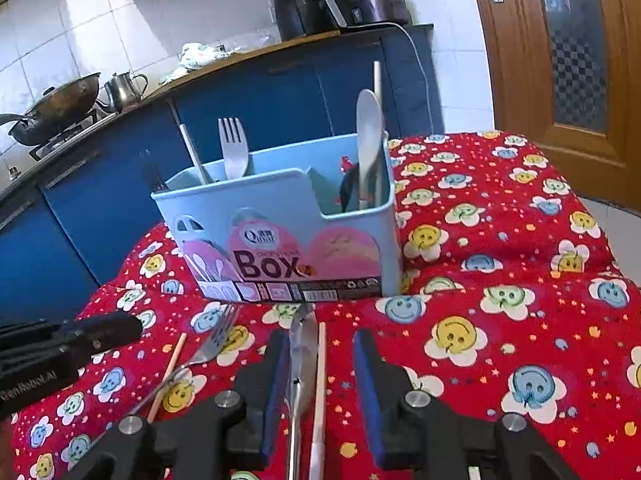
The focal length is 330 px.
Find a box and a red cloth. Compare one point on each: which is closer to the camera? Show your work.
Box: pixel (272, 233), depth ≈ 22.4 cm
Red cloth: pixel (536, 329), depth ≈ 16.8 cm
Depths: 16.8 < 22.4
Closer to the camera: red cloth
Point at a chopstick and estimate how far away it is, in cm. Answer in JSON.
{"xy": [178, 348], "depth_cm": 23.8}
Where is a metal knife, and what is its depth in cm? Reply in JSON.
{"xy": [305, 326], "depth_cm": 22.6}
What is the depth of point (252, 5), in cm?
112.1
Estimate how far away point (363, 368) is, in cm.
10.1
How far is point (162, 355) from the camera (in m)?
0.240
